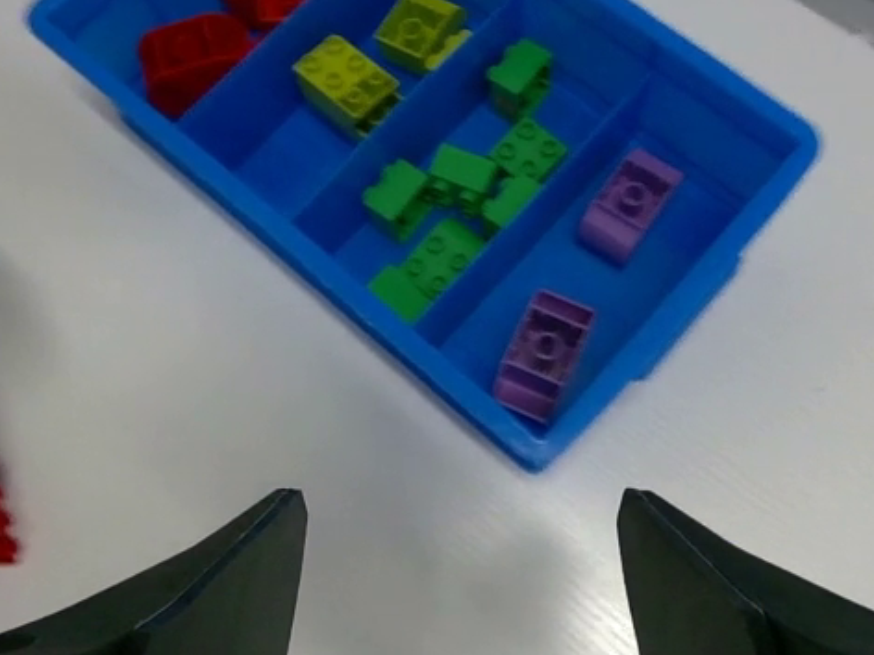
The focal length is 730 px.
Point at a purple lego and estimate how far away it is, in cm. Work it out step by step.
Pixel: (636, 193)
Opposite edges: (596, 250), (658, 160)
Apparent size = √((658 − 596)² + (250 − 160)²) = 109 px
Real size ≈ 5.6 cm
Distance = focal length × real size ÷ apparent size = 730 × 5.6 ÷ 109 = 37.5 cm
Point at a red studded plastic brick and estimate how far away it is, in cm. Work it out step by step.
Pixel: (187, 54)
Opposite edges: (148, 89), (228, 15)
Apparent size = √((228 − 148)² + (89 − 15)²) = 109 px
Real size ≈ 6.1 cm
Distance = focal length × real size ÷ apparent size = 730 × 6.1 ÷ 109 = 40.9 cm
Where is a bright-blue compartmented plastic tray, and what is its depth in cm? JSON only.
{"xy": [632, 86], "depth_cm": 37.3}
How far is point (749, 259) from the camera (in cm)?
39.8
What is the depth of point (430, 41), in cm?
40.2
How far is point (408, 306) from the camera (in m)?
0.363
